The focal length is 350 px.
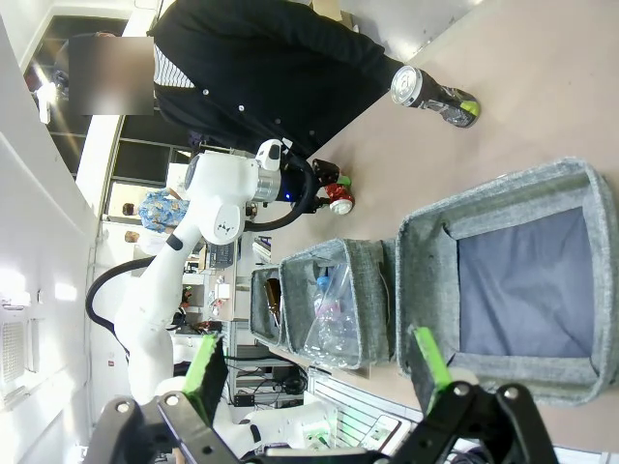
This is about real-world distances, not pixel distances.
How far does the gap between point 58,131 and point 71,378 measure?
3.702 metres

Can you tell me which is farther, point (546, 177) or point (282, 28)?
point (282, 28)

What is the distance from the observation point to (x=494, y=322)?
15.44 inches

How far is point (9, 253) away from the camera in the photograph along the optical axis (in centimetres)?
209.6

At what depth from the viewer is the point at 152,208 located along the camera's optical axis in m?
3.855

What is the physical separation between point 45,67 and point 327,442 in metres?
5.178

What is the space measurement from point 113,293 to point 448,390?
5719 mm

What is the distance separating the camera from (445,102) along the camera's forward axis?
16.74 inches

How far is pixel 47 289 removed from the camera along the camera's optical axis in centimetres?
295.1

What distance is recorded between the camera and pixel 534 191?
33.0 centimetres

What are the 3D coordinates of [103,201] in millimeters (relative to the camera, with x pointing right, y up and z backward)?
(-3293, 606, -4867)

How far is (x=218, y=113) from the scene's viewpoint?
2.821 feet

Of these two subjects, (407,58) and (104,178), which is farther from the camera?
(104,178)

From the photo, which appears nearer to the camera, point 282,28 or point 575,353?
point 575,353

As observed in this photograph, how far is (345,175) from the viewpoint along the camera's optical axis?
79.8cm

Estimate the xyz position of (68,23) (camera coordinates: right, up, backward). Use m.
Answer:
(-3.377, 3.018, -3.341)

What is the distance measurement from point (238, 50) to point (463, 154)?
55.2 cm
